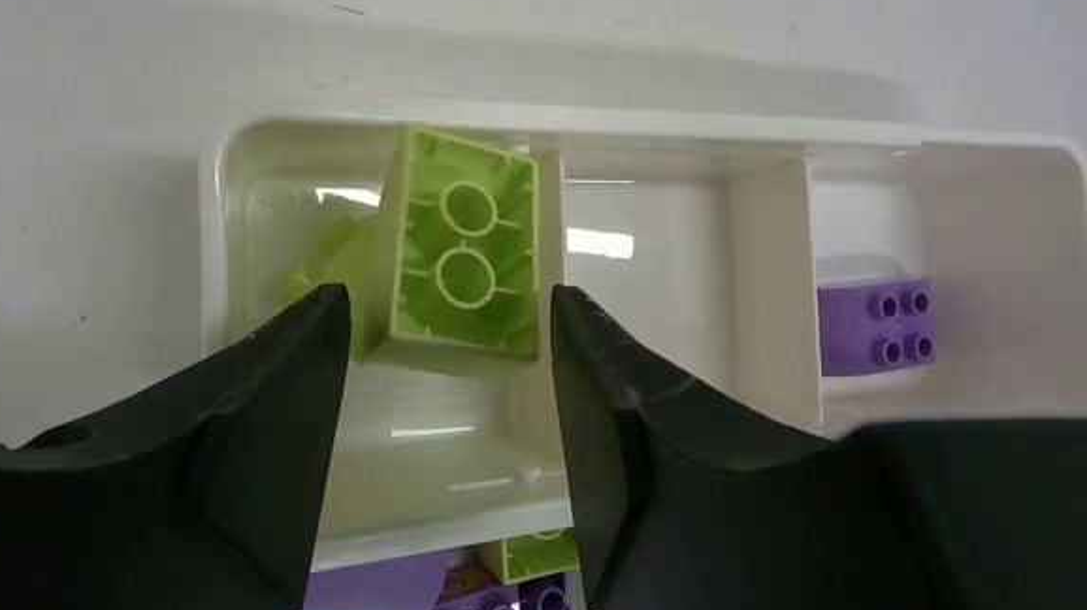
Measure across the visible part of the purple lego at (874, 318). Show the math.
True span ≈ 3.3 cm
Edges: (871, 282), (880, 374)
Span in pixels = √((880 - 871)² + (374 - 282)²) = 92 px
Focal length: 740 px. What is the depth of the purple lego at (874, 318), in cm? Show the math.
Distance from the camera = focal length · true span / span in pixels = 740 · 3.3 / 92 = 26.5 cm
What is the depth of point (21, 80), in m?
0.19
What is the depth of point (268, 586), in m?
0.09
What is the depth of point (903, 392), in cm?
29.3
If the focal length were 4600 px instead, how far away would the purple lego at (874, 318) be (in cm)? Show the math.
Distance from the camera = focal length · true span / span in pixels = 4600 · 3.3 / 92 = 165.0 cm
